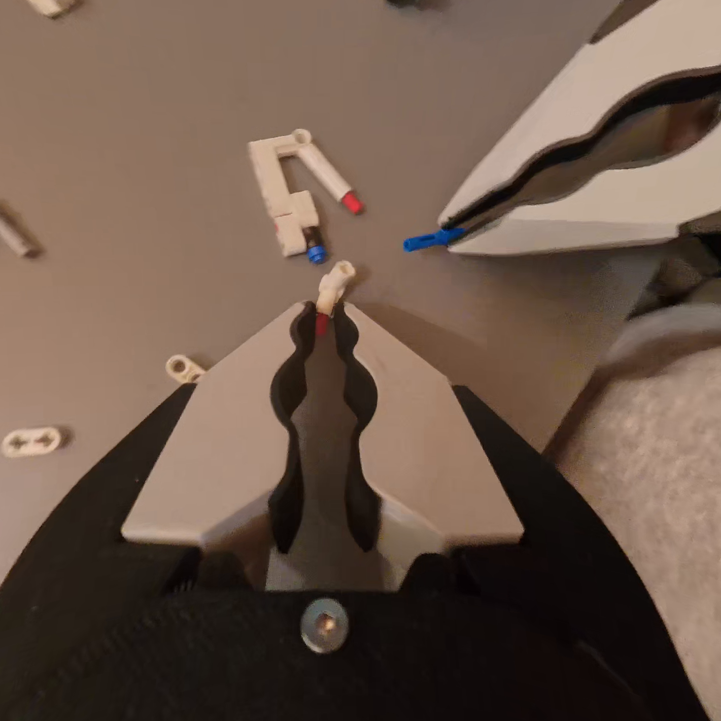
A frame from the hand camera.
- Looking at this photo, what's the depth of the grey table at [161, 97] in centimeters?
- Around 15.1 centimetres.
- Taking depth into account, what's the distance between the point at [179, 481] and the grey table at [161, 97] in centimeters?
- My estimate is 15.4 centimetres.
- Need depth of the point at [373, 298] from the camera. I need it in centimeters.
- The camera is 16.3 centimetres from the point at [373, 298].
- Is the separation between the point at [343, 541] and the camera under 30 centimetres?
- yes
